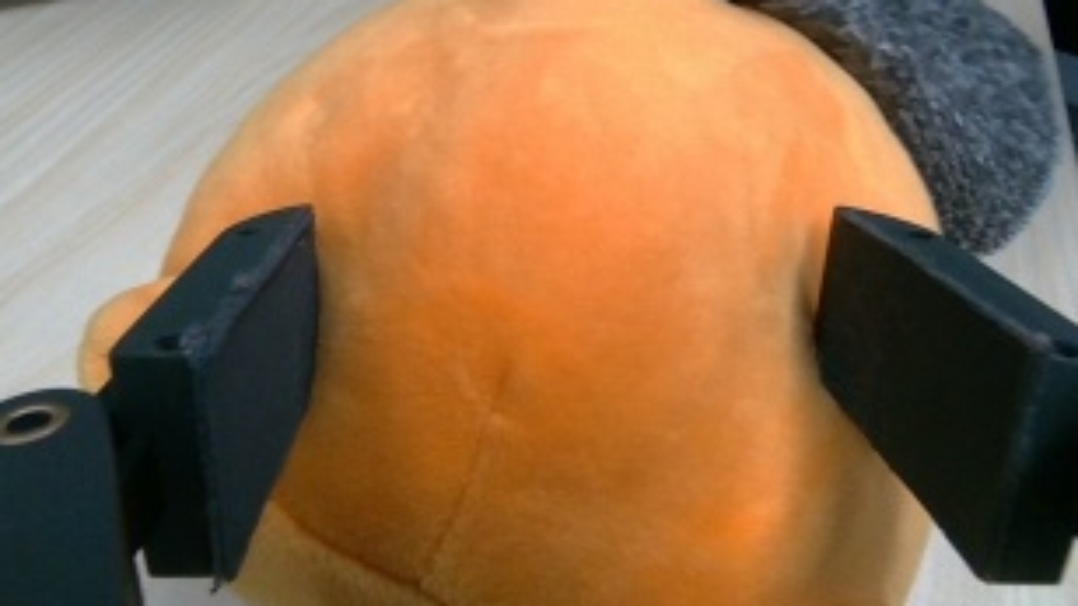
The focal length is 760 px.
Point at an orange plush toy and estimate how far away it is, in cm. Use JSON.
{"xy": [579, 141], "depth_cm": 8.8}
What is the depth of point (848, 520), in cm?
9.1
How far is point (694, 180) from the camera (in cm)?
8.9
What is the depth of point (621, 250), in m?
0.086
